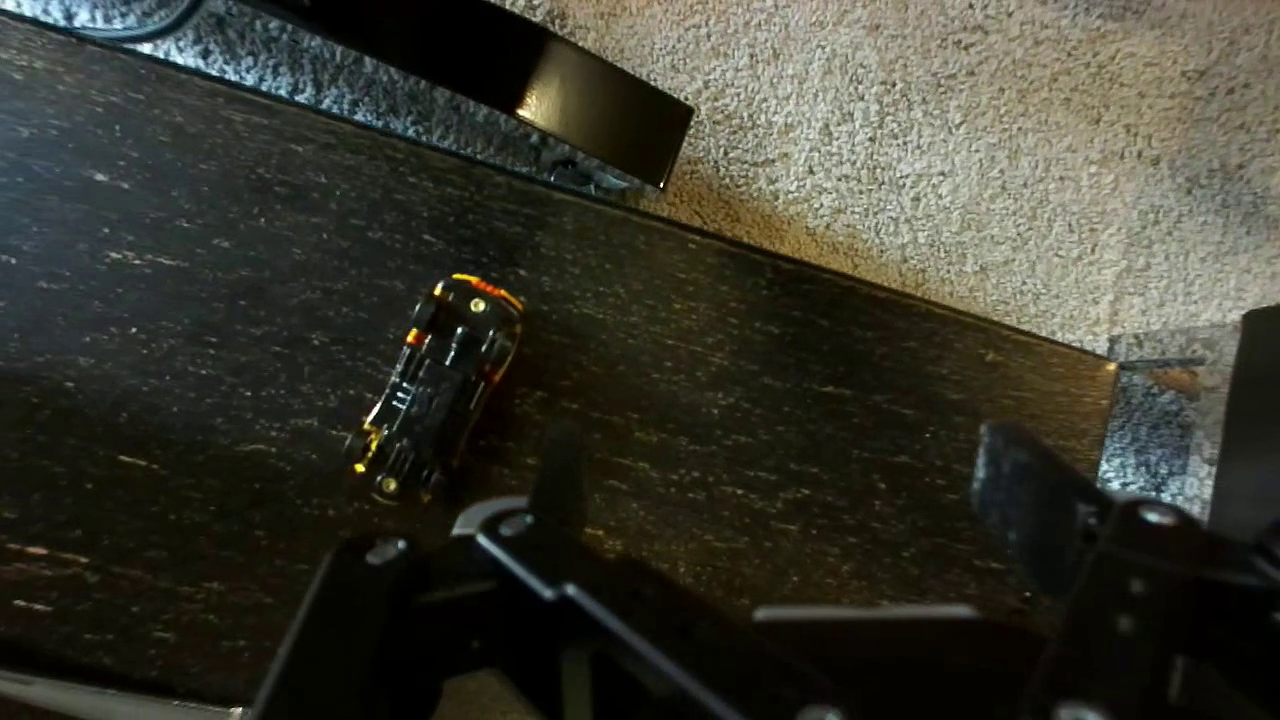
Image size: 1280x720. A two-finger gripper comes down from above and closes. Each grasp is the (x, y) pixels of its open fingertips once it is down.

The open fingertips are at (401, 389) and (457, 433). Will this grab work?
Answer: No

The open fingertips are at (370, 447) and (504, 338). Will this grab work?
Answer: No

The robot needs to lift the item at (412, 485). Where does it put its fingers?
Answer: [[361, 351], [513, 431]]

